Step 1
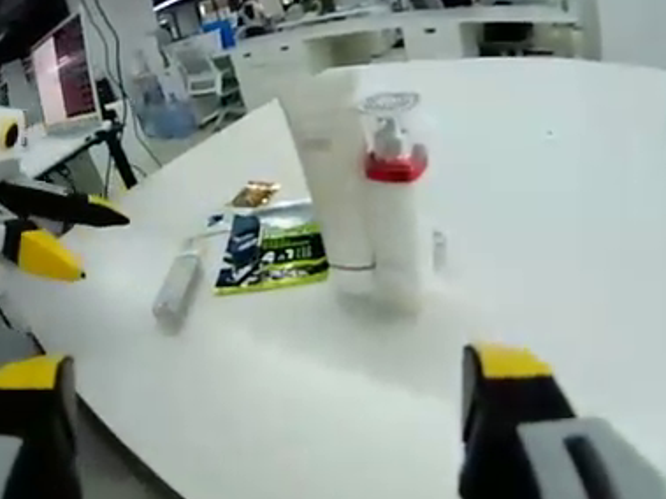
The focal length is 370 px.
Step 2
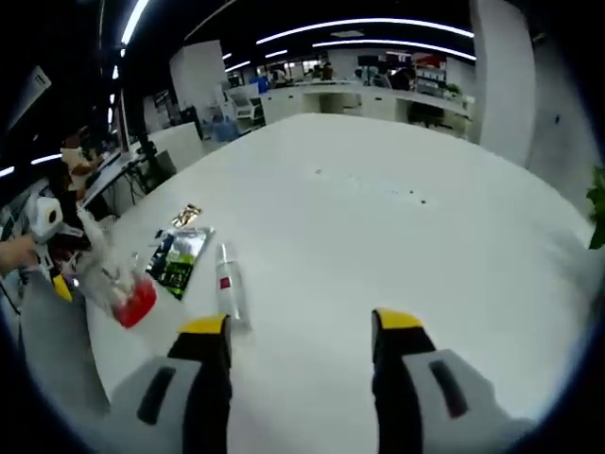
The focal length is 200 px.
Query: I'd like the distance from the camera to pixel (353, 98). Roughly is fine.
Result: 3.41 m
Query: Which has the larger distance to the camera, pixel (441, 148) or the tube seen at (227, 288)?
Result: pixel (441, 148)
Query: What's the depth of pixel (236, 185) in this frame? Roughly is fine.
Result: 0.43 m
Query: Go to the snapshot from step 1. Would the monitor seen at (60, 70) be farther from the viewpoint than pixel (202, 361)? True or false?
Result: true
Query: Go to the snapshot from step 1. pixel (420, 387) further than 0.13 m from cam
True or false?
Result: true
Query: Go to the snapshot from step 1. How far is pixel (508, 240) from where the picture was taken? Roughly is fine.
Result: 0.33 m
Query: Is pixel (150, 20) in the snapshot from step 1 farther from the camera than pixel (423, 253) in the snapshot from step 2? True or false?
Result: true
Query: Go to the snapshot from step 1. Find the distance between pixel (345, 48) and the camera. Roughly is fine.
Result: 2.84 m
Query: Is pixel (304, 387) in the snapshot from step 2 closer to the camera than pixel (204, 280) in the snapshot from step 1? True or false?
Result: true
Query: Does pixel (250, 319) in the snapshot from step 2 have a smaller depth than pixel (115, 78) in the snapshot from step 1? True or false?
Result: true
